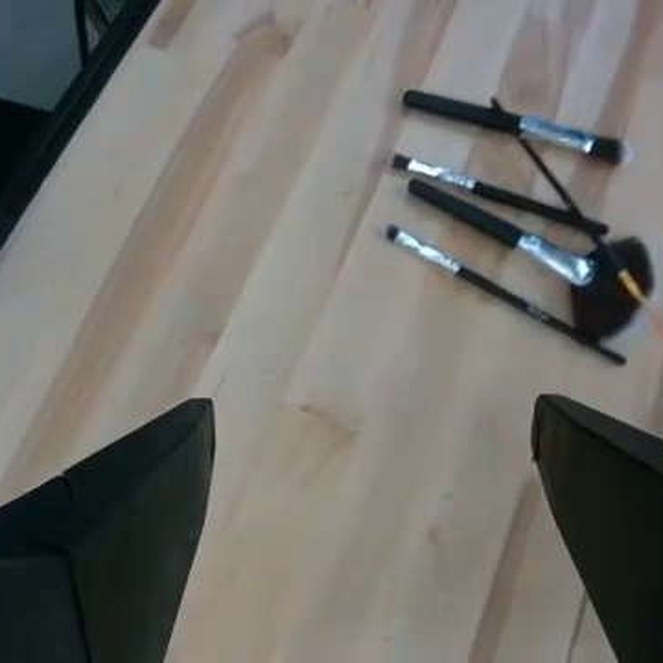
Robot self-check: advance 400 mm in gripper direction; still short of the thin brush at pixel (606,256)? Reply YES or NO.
NO
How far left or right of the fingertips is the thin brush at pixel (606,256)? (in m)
0.146 m right
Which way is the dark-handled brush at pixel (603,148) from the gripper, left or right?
right
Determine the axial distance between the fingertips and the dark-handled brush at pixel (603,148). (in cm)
28.7 cm
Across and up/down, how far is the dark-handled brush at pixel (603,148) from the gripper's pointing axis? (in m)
0.155 m right and 0.030 m up
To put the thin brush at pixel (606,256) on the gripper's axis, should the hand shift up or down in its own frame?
down
